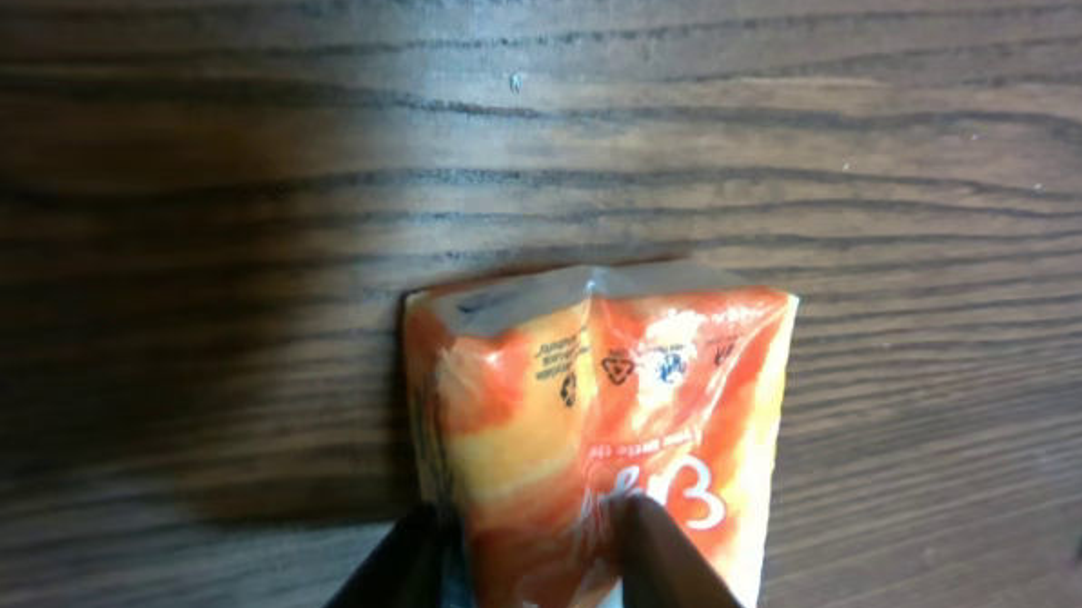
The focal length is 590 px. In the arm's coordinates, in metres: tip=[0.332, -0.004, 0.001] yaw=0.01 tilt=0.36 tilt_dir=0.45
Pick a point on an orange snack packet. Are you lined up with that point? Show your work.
Orange snack packet: pixel (650, 412)
Where the gripper would land: (519, 530)
Gap right in the picture ≈ 0.015 m
Gap up in the picture ≈ 0.025 m
Picture right, in the arm's axes = (cos(yaw), sin(yaw)) = (cos(0.01), sin(0.01)) = (1.000, 0.010)
Picture up, in the arm's axes = (-sin(yaw), cos(yaw)) = (-0.010, 1.000)
Move = gap right · picture right + gap up · picture up = 0.015 · (1.000, 0.010) + 0.025 · (-0.010, 1.000) = (0.015, 0.025) m
Target = tip + move = (0.332, -0.004) + (0.015, 0.025) = (0.347, 0.021) m
Length of the move = √(0.015² + 0.025²) = 0.029 m
Lined up (within 0.02 m)? 0.029 ≥ 0.02, so no
